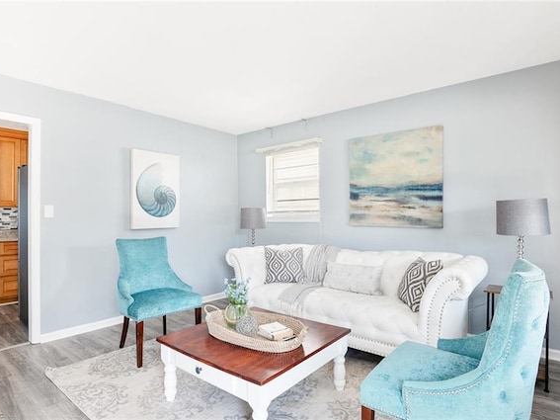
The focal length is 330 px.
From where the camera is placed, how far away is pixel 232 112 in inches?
164

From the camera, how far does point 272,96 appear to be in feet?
11.9

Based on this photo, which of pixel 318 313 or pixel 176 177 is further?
pixel 176 177

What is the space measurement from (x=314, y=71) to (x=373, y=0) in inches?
40.3

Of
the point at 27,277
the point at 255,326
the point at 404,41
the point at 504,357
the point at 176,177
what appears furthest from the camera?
the point at 176,177

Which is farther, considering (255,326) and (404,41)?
(404,41)

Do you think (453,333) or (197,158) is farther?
(197,158)

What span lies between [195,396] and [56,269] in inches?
84.6

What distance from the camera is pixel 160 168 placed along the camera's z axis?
4.25 m

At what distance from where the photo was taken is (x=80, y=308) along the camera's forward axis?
141 inches

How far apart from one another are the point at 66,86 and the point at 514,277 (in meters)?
3.97

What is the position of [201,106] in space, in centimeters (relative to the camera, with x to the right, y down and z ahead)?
(-92, -122, 395)

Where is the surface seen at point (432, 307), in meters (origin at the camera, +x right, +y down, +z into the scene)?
(1.09, 0.70, 2.37)

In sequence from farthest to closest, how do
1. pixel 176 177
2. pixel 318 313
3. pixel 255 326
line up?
pixel 176 177 > pixel 318 313 > pixel 255 326

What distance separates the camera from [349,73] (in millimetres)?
3035

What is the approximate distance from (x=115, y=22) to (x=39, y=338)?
2.93m

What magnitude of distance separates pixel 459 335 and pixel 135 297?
2.70 metres

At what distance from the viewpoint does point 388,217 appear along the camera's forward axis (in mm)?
3670

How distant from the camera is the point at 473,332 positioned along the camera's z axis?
3.14 m

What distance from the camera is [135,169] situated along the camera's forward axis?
4004mm

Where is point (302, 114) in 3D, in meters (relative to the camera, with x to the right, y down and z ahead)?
(0.29, -1.22, 4.23)

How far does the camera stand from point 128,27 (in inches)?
90.9

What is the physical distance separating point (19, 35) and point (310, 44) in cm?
209
